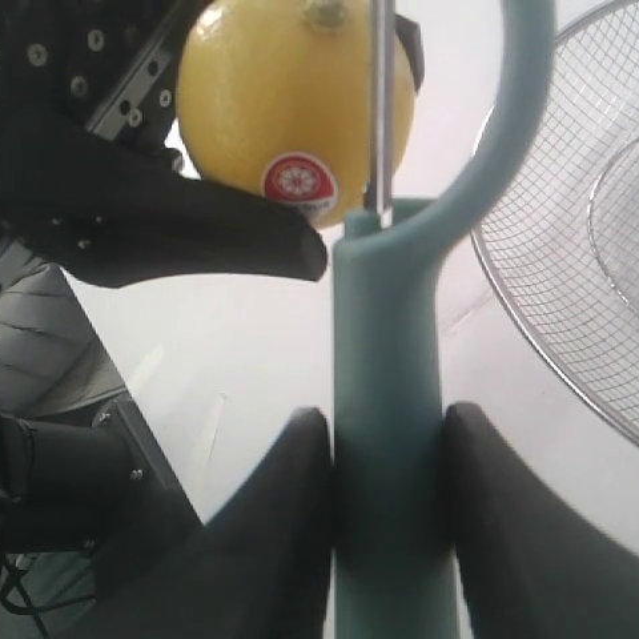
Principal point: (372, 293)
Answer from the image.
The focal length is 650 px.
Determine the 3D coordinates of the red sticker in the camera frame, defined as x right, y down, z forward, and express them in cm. (-1.8, -2.7, 15.6)
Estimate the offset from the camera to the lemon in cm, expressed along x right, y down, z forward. (-2.2, -4.9, 14.8)
